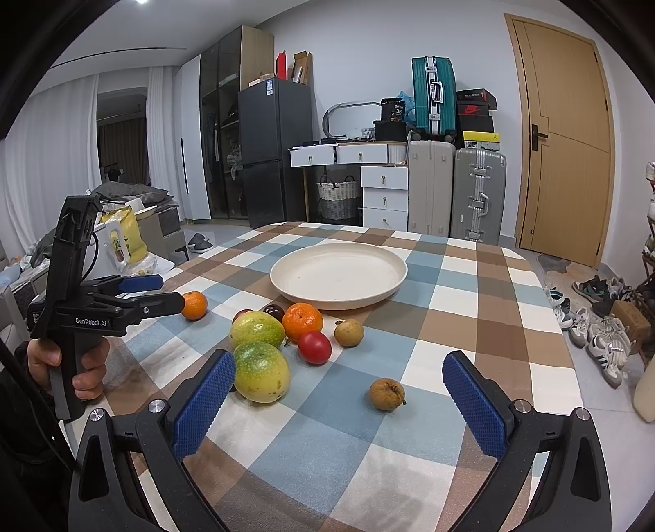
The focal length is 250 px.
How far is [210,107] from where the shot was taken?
105.86 inches

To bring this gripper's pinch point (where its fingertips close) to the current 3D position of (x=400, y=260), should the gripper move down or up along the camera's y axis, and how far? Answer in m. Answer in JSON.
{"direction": "up", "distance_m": 0.078}

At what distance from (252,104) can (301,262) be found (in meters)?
2.864

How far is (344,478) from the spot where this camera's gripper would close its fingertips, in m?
0.120

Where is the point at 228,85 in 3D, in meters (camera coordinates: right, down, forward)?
(-1.534, -2.714, 2.393)

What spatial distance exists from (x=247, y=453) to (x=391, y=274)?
369 mm

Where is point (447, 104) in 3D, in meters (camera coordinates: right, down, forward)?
(0.807, -1.350, 1.410)

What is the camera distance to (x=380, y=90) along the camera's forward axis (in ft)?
6.882

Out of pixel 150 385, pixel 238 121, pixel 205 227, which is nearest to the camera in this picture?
pixel 150 385

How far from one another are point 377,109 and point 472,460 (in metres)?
2.910

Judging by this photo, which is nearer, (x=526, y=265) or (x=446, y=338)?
(x=446, y=338)

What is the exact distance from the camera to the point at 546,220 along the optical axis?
6.482 feet

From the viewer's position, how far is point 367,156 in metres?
1.899

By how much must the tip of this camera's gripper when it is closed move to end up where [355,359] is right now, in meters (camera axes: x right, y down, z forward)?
(0.017, 0.051, 0.150)

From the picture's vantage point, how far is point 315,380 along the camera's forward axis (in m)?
0.254

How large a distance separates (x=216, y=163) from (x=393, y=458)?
3.926 m

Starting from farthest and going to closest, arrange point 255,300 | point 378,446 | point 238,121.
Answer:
point 238,121, point 255,300, point 378,446

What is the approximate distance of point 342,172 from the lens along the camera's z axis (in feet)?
8.980

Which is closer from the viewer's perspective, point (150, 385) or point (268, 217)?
point (150, 385)

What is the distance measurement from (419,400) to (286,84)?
3.111 metres

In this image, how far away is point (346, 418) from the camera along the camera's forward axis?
20.9cm

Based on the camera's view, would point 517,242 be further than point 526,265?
Yes

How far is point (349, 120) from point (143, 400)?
3.017 m

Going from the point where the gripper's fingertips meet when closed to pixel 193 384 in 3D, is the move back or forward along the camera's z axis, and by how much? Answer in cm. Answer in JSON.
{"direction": "back", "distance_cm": 5.4}

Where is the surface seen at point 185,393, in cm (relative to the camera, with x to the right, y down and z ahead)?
(-5.5, 3.9, 7.0)

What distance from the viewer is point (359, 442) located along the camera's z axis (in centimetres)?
18.6

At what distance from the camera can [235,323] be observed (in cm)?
26.2
